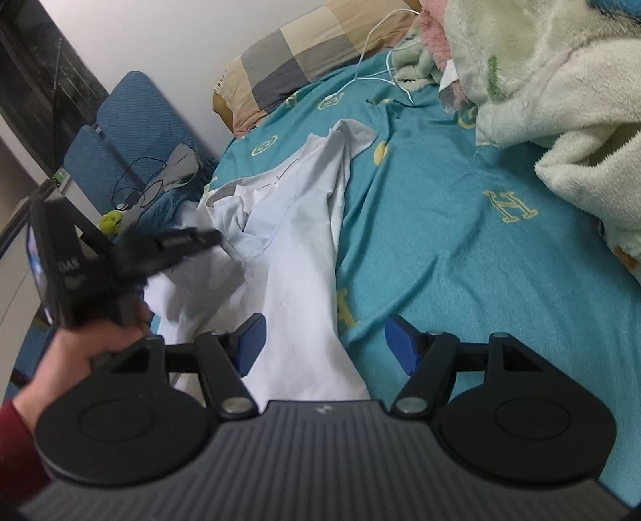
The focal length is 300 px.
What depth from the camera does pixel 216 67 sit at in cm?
98.0

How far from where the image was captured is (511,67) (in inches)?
6.43

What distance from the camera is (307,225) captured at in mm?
291

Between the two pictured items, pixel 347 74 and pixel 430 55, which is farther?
pixel 347 74

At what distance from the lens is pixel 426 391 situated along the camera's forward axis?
6.1cm

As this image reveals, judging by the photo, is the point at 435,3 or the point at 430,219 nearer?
the point at 430,219

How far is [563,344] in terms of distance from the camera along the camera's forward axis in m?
0.141

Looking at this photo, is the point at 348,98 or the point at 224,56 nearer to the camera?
the point at 348,98

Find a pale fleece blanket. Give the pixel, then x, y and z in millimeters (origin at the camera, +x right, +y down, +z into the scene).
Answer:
[541,80], at (132, -103, 125)

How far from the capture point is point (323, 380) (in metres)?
0.187

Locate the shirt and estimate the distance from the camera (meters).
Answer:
(305, 241), 0.274 meters

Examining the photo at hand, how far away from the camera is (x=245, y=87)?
33.07 inches

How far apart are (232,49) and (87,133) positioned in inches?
32.05

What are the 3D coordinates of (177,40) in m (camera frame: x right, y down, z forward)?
(-0.604, -0.847, 0.880)

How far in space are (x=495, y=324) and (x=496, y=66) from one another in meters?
0.201

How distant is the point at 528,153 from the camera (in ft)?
0.854

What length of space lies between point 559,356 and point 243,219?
1.166 ft

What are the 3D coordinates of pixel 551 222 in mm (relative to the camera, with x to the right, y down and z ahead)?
(203, -24, 212)

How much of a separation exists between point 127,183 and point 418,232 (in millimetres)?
1394
